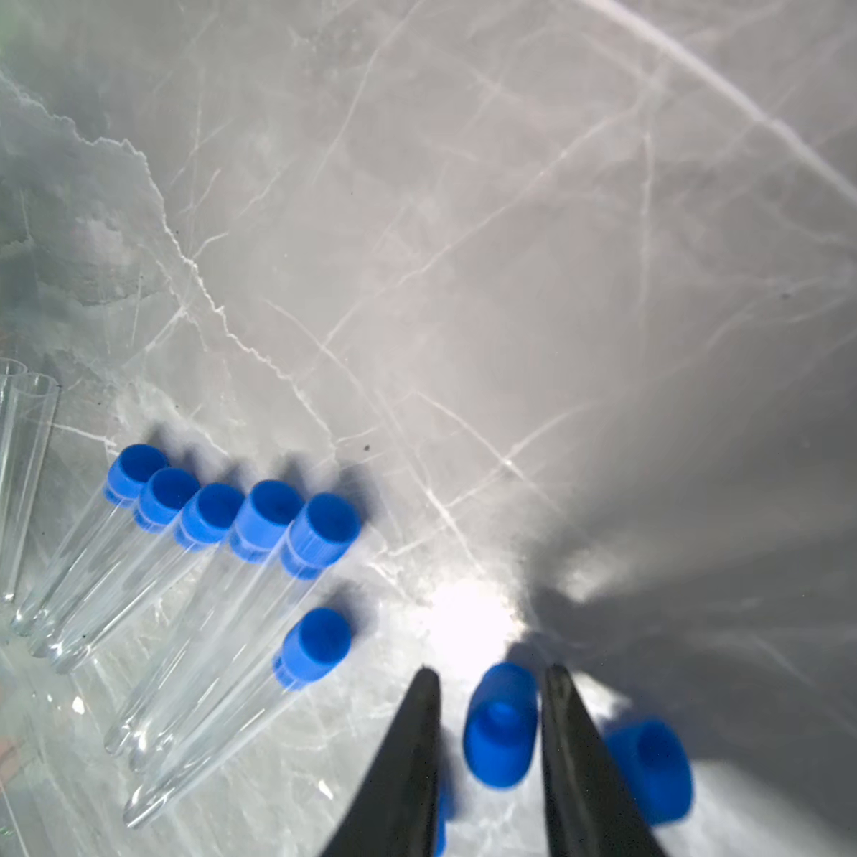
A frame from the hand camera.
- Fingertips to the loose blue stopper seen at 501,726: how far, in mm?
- 6 mm.
